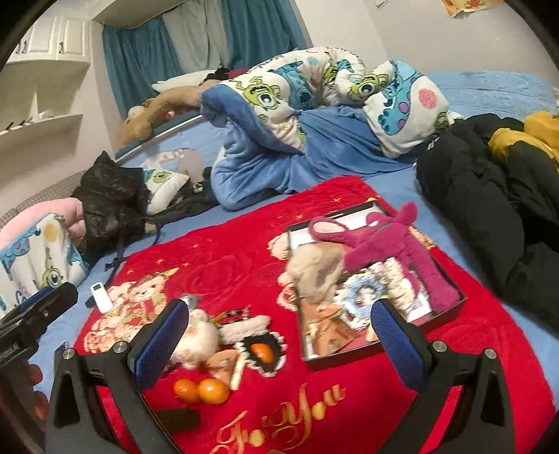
Question: Would the beige plush at pixel (315, 269) be farther from the viewpoint than the black tray at pixel (452, 308)? (yes/no)
Answer: yes

Question: What's the camera depth reading for the magenta plush at pixel (386, 245)?
Answer: 28.7 centimeters

Question: Report the depth value at the white plush at pixel (201, 336).
Answer: 23.7 centimeters

